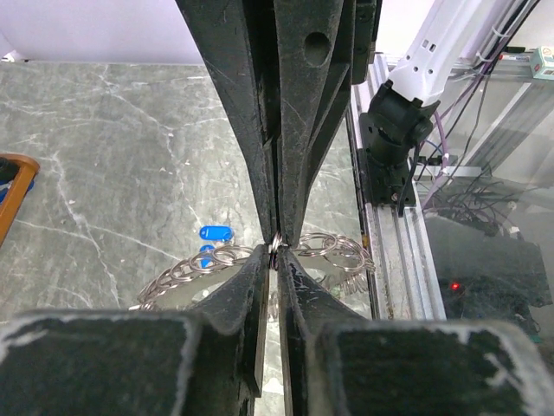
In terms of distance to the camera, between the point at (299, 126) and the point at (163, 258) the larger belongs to the point at (163, 258).
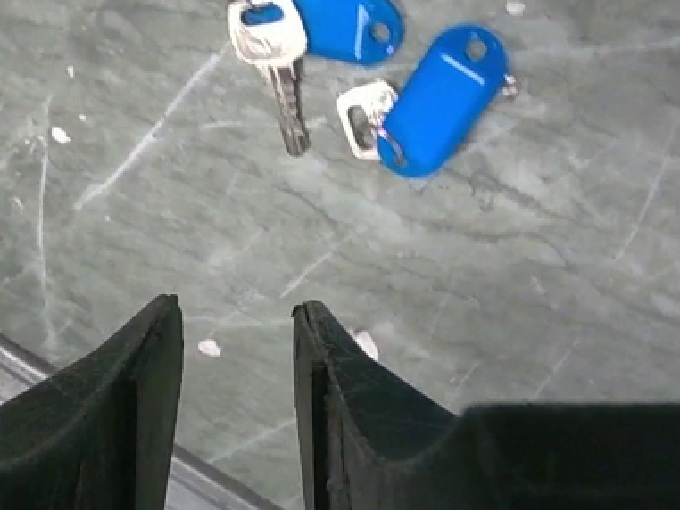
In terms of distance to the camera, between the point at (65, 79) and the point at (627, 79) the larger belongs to the point at (65, 79).
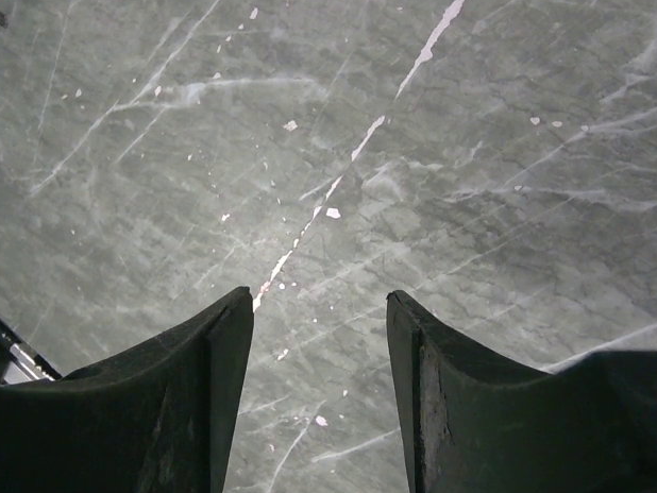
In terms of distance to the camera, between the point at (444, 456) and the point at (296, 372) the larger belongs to the point at (296, 372).
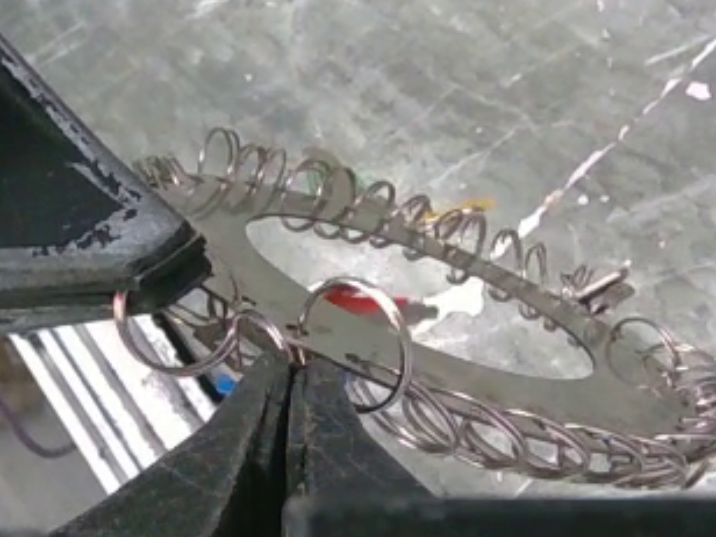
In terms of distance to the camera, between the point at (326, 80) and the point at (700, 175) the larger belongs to the point at (326, 80).
